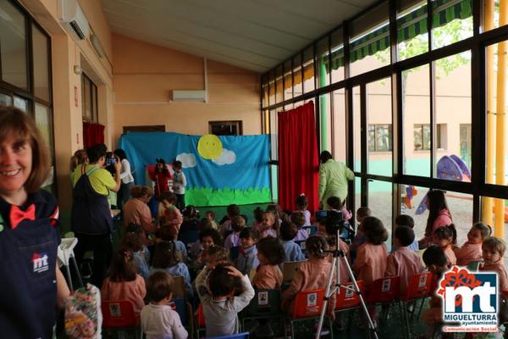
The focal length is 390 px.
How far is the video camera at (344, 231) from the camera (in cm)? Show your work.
Endpoints: (316, 220), (354, 231)
Real span ≈ 25.4 cm
Apparent span = sqrt((354 - 316)^2 + (231 - 220)^2) = 40 px
Depth = focal length * real span / apparent span = 390 * 25.4 / 40 = 247.7 cm
